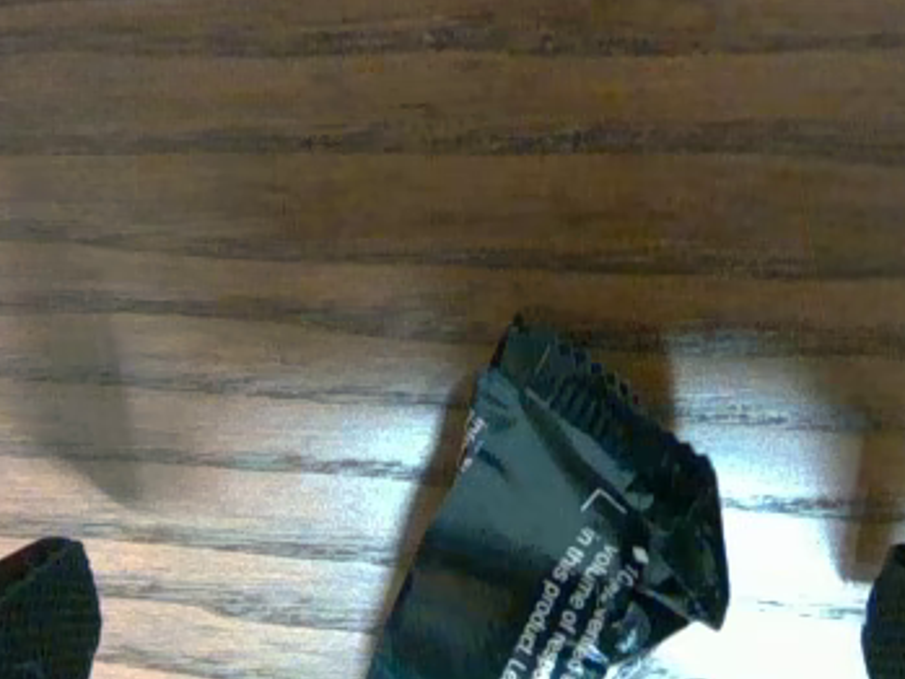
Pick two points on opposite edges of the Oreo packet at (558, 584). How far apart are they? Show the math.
Physical size: about 2.7 cm
Edges: (427, 534), (676, 630)
Apparent size = sqrt((676 - 427)^2 + (630 - 534)^2) = 267 px
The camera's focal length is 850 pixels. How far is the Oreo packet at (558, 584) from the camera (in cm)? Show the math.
Depth = focal length * physical size / apparent size = 850 * 2.7 / 267 = 8.6 cm
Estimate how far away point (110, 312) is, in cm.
9.8
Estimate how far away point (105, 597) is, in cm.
11.2
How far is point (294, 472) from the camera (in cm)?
10.2
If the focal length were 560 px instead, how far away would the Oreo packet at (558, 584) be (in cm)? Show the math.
Depth = focal length * physical size / apparent size = 560 * 2.7 / 267 = 5.7 cm
